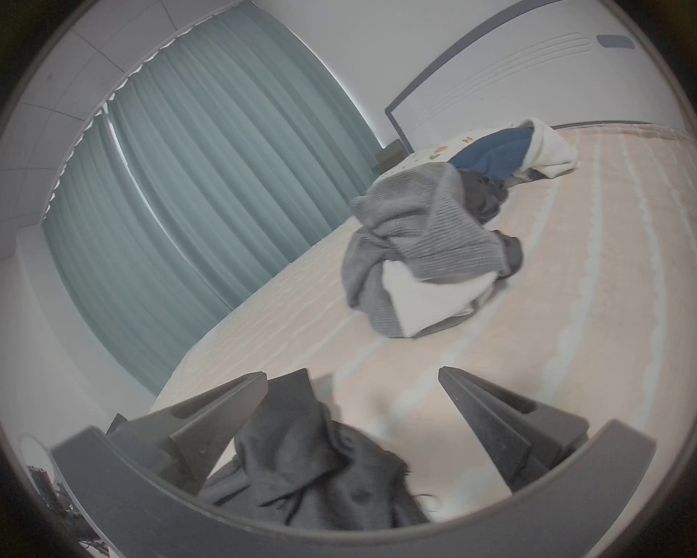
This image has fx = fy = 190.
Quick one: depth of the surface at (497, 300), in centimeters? 14.8 centimeters
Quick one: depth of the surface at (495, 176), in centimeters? 25.6 centimeters
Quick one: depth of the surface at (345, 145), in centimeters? 125.5 centimeters
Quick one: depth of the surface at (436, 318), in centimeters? 15.2 centimeters
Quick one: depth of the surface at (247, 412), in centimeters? 6.9 centimeters
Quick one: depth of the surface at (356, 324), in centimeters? 24.9 centimeters
